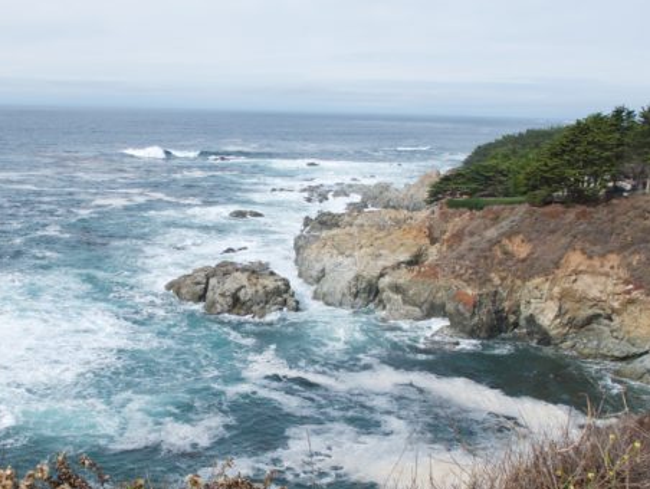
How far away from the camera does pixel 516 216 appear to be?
111ft

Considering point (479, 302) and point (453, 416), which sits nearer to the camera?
point (453, 416)

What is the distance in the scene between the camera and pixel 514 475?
583 centimetres

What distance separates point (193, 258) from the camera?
1477 inches

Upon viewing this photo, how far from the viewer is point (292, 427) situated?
746 inches

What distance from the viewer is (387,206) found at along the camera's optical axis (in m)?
57.1

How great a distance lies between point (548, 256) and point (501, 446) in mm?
14579

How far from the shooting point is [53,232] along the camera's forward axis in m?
42.0

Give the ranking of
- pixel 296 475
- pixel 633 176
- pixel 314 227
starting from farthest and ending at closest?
pixel 314 227
pixel 633 176
pixel 296 475

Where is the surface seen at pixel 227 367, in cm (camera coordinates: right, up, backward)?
(-323, -408, -2301)

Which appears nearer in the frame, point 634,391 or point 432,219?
point 634,391

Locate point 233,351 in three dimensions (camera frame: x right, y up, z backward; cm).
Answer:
(-323, -379, -2456)

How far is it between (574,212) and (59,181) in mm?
48992

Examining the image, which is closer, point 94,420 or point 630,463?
point 630,463

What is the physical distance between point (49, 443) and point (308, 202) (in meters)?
43.7

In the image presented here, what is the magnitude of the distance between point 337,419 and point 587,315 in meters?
12.3

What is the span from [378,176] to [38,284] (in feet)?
181

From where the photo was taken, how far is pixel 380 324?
28.8 metres

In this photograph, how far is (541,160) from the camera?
118 feet

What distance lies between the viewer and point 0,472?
3690mm

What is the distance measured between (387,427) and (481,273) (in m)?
12.8

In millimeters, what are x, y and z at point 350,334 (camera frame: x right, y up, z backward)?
(921, -3472, -27256)

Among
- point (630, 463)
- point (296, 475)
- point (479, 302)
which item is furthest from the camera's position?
point (479, 302)
